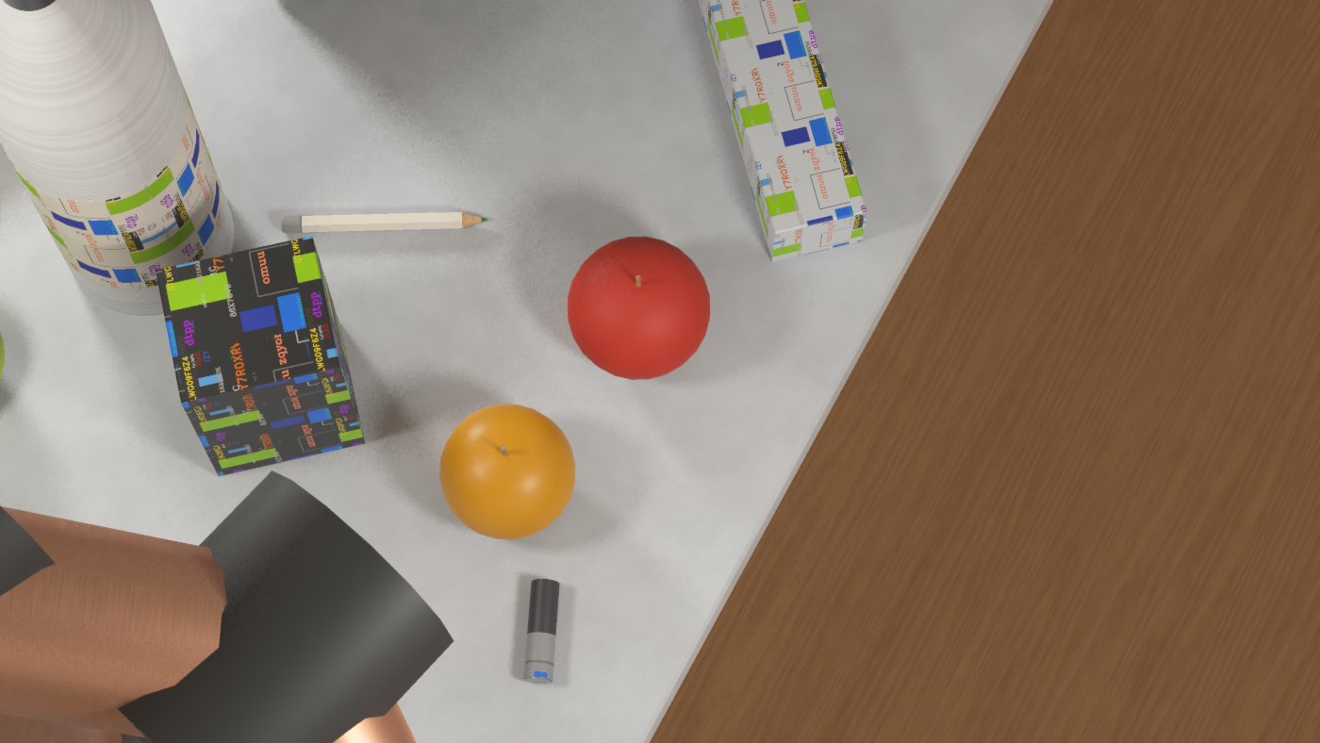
Let me know the depth of point x=1132, y=146. No need to be exact. Tell me briefly. Approximately 2.4 meters.
Out of the box at x=259, y=355 and point x=1234, y=573, which is closer in? Answer in a sentence. The closer one is the box at x=259, y=355.
distance camera the pencil at x=378, y=222
No need to be exact. Tell me briefly. 1.5 meters or so.
Where along the depth axis is point x=1174, y=235, counting from the camera? No need to be exact. Tell me briefly. Somewhere near 2.4 meters.
Estimate the real-world distance between the battery at x=541, y=631 and point x=1269, y=277. No need to be exact. Tell me briefly. About 1.2 meters, straight-line.
what is distance of the battery at x=541, y=631 to the camera
No need to be exact. Tell me briefly. Looks like 1.4 meters.
Measure the straight-line distance from the pencil at x=378, y=222 to point x=1132, y=146. No need to be exact. Answer in a sentence. They're about 1.1 meters apart.
